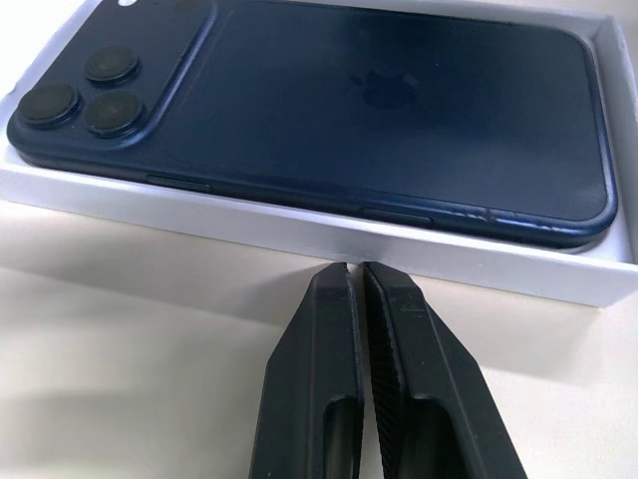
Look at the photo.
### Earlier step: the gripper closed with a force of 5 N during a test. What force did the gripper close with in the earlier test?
The gripper closed with a force of 5 N.

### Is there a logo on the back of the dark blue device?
Yes, an apple-shaped logo.

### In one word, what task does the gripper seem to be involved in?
Unboxing

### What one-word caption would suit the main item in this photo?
Smartphone

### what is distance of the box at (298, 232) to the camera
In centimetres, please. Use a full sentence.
The box at (298, 232) appears at a camera distance of 10 centimetres.

